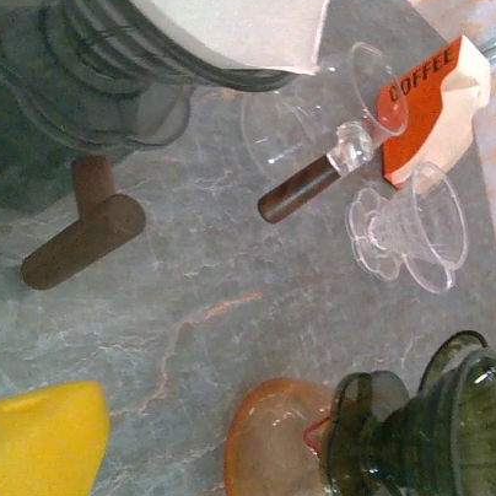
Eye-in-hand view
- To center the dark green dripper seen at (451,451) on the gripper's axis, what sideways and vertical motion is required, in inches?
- You'd move 2.2 in to the right and 4.0 in down.
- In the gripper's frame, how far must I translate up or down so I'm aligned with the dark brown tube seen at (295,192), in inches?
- For the arm to point straight at the dark brown tube seen at (295,192), its up/down shift in the gripper's frame is 2.2 in down.
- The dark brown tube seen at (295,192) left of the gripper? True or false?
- True.
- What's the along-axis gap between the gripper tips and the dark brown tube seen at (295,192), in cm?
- Looks like 24.5 cm.
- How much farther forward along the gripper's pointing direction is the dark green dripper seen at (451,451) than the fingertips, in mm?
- Around 73 mm to go.
